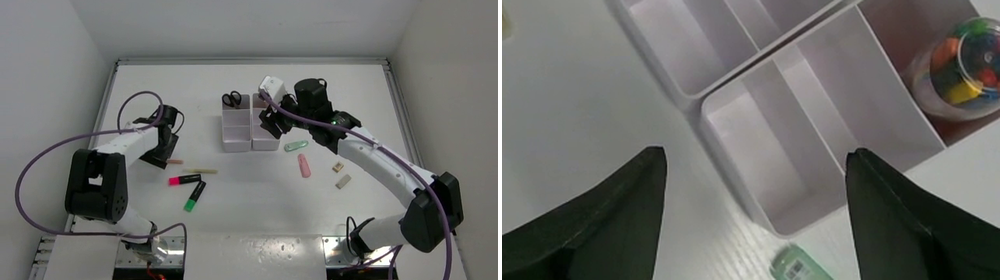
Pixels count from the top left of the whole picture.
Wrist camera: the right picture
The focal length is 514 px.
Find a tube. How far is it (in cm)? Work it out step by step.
Pixel: (977, 64)
Edges: (945, 37), (996, 111)
Apparent span = √((996 − 945)² + (111 − 37)²) = 90 px
Actual span ≈ 4.4 cm
Distance = focal length × actual span / apparent span = 514 × 4.4 / 90 = 25.1 cm
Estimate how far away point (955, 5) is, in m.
0.280
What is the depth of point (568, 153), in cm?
34.7
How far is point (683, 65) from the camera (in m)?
0.371
